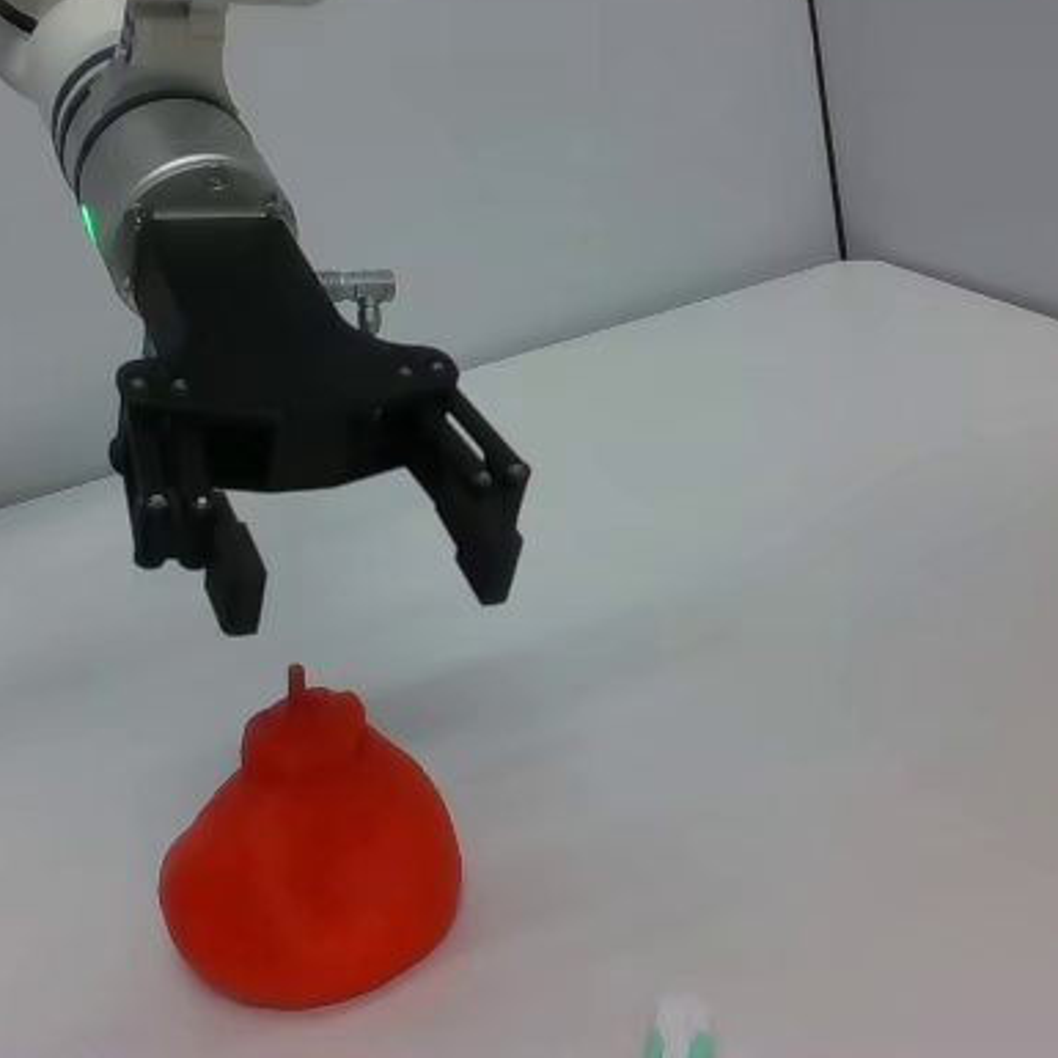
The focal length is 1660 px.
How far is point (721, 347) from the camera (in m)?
0.898
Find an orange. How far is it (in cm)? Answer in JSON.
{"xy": [309, 867], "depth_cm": 44.5}
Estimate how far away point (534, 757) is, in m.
0.554
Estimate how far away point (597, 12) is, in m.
0.924
